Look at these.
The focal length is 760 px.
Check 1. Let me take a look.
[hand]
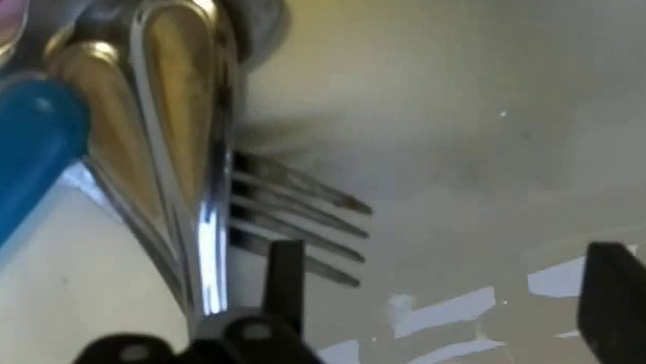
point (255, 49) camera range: 18.7 centimeters
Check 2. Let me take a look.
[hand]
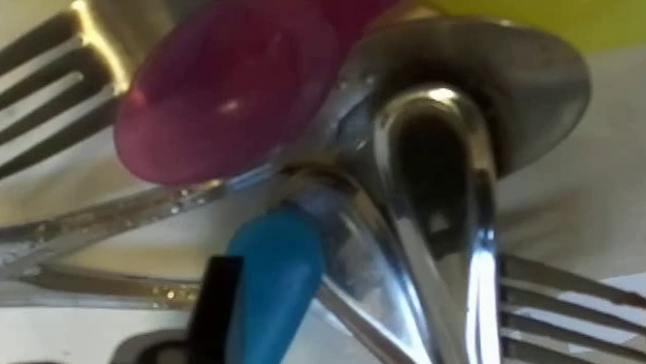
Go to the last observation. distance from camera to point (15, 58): 16.7 centimeters
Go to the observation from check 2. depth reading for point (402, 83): 16.4 centimeters
